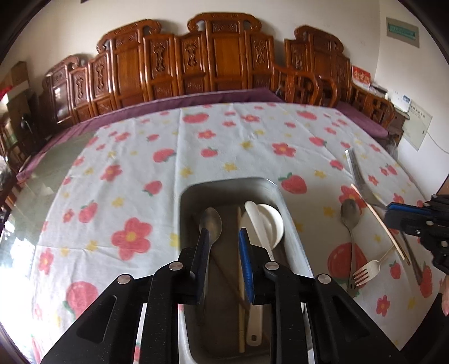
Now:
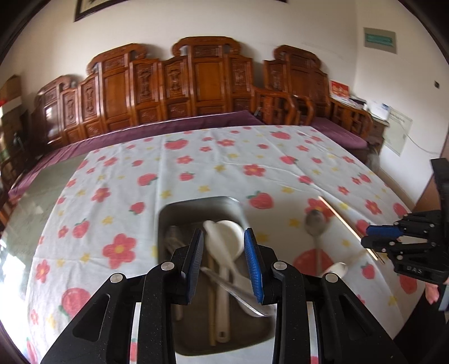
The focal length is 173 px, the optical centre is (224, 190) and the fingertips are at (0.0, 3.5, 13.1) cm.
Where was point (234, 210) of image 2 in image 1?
[270, 193]
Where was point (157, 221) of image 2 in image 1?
[178, 204]
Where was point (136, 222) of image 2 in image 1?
[152, 205]
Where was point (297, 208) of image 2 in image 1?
[331, 195]
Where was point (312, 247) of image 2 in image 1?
[348, 240]
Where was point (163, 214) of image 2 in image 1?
[185, 196]
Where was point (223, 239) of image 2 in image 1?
[262, 224]
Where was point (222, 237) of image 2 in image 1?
[261, 222]
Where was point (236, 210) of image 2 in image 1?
[272, 194]
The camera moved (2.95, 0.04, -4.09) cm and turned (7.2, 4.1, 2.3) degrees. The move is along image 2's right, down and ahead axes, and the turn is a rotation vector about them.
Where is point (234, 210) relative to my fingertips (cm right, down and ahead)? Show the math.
Same point in image 1: (270, 193)
Lens distortion: small
Corrected for the turn = (270, 193) rotated by (-7.2, -4.1, -2.3) degrees = (258, 213)
Parallax in x = 258 - 234 = 24 px
Pixels from centre = 258 - 224 = 34 px
Depth = (focal length * move right - pixels from centre * move ahead) / parallax = (173 * 2.95 - 34 * (-4.09)) / 24 = (510.35 - (-139.06)) / 24 = 649.41 / 24 = 27.1 cm
Right of the camera = (x - centre x) * depth / focal length = (234 - 224) * 27.1 / 173 = 1.6 cm
Down from the camera = (y - centre y) * depth / focal length = (210 - 190) * 27.1 / 173 = 3.1 cm
From the fingertips = (right, down, depth) - fingertips = (1.6, 3.1, 27.1) - (0.0, 3.5, 13.1) = (1.6, -0.4, 14.0) cm
Between the fingers? no
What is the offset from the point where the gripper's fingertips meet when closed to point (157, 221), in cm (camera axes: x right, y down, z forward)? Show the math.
Same point in image 1: (178, 204)
Lens distortion: too large to triangulate
Depth ~ 22.4 cm
Right of the camera ~ -9.2 cm
Down from the camera ~ 4.3 cm
From the fingertips = (right, down, depth) - fingertips = (-9.2, 4.3, 22.4) - (0.0, 3.5, 13.1) = (-9.2, 0.8, 9.3) cm
Between the fingers? no
